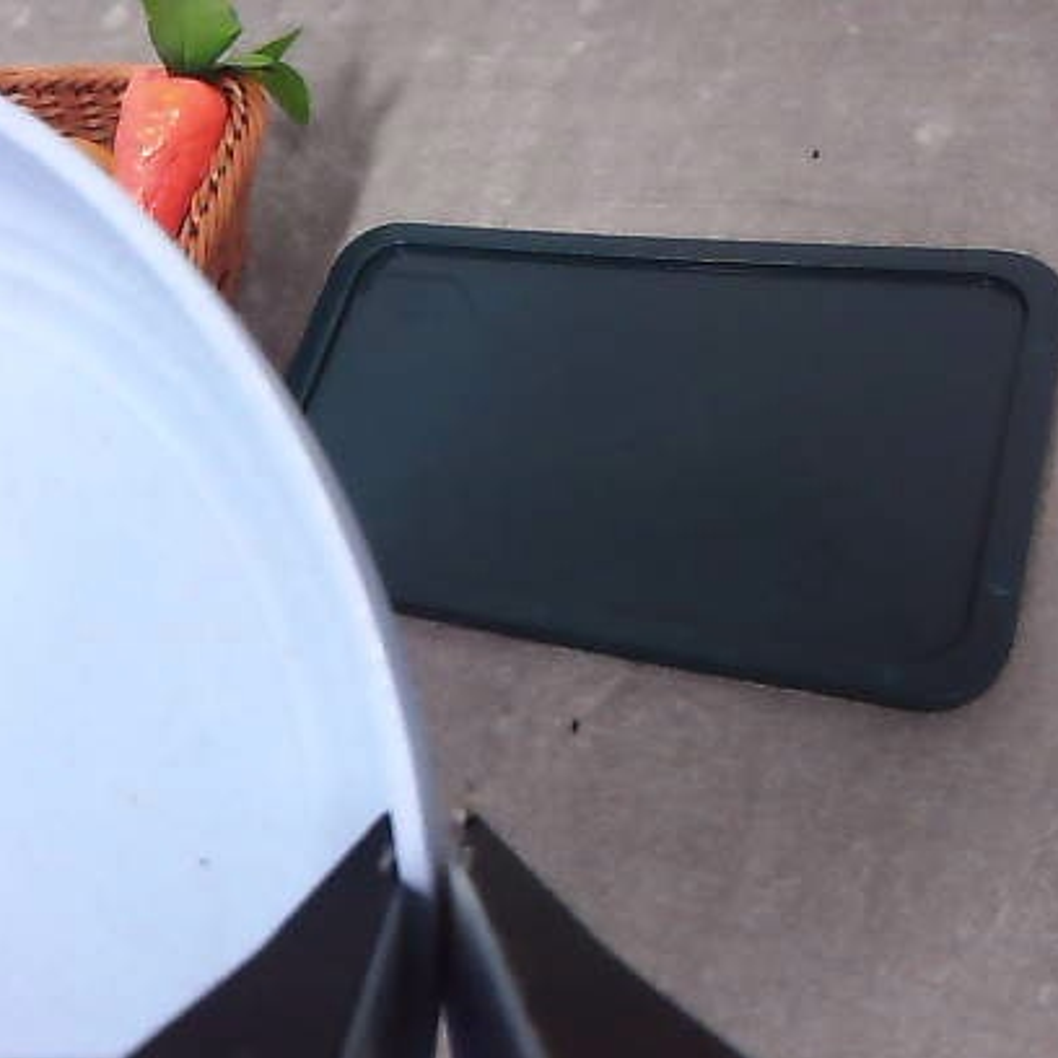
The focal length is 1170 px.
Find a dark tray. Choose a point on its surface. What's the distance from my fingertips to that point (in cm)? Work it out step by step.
Where the fingertips would meet: at (437, 899), depth ≈ 12.3 cm
Dark tray: at (750, 460), depth ≈ 39.0 cm
Forward = object depth - fingertip depth = 39.0 - 12.3 = 26.7 cm
Right of the fingertips ≈ 10.7 cm
Down from the fingertips ≈ -8.3 cm
Total distance = sqrt(forward^2 + right^2 + down^2) = sqrt(26.7^2 + 10.7^2 + (-8.3)^2) = 29.9 cm
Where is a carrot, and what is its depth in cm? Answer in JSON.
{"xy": [175, 110], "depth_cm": 44.4}
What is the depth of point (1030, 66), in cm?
43.1
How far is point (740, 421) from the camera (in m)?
0.398
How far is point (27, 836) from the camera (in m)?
0.193
